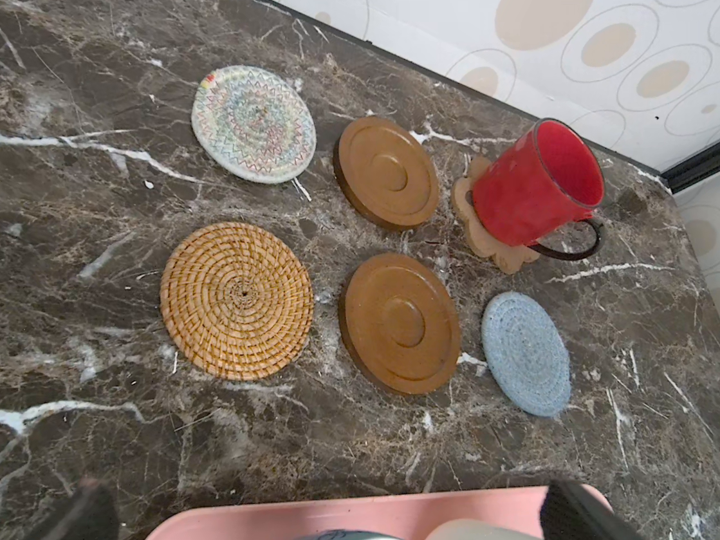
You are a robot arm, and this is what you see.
> How far must the jaws travel forward to reach the level of the rattan coaster near 237,300?
19.4 cm
> Sighting down the gripper, is the rattan coaster near 237,300 within 3.6 cm of that line?
No
> gap between jaw tips and the paw-shaped coaster near 496,248?
38.6 cm
> If you want to line up with the blue-grey coaster near 526,353, is it a left or a right move?
Right
